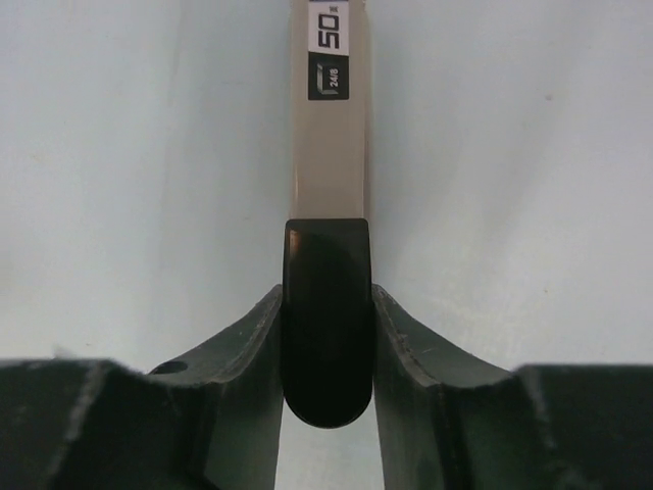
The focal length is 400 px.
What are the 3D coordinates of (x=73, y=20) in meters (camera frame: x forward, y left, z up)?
(0.176, 0.110, 0.094)

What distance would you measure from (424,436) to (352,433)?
0.135 meters

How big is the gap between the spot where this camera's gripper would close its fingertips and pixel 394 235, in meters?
0.041

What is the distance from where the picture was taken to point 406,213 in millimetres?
168

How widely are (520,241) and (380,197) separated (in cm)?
6.2

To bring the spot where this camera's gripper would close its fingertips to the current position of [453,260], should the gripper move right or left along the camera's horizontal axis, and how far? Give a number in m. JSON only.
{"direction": "right", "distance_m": 0.056}

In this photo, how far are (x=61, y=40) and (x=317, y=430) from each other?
0.690 feet

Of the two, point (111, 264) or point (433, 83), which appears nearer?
point (433, 83)

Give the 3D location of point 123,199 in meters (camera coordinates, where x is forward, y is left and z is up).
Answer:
(0.182, 0.092, 0.017)

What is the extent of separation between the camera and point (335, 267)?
126 millimetres

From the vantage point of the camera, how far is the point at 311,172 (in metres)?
0.130

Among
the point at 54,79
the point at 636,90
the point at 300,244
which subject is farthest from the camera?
the point at 54,79

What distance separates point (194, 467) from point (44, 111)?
0.618 ft

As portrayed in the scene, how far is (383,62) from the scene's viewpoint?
163mm

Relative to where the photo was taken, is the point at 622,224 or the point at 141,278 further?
the point at 141,278

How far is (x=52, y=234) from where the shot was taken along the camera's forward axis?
18.8 centimetres

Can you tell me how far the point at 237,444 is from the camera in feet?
0.225

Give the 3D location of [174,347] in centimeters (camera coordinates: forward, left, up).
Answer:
(18.6, 7.0, -5.3)

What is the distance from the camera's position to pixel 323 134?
5.11 inches

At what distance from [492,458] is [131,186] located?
18.0 centimetres

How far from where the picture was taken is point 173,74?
0.173 metres

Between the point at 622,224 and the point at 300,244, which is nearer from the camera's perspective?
the point at 300,244

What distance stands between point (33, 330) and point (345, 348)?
166 millimetres

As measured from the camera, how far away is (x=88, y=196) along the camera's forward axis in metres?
0.184

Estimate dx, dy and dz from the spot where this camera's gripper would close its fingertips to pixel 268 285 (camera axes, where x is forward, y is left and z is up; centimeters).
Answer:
(2.9, 2.4, -0.5)

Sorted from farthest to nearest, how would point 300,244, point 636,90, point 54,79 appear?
1. point 54,79
2. point 636,90
3. point 300,244

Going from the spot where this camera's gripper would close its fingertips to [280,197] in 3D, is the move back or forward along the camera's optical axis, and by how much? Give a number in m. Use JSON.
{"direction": "forward", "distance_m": 0.024}
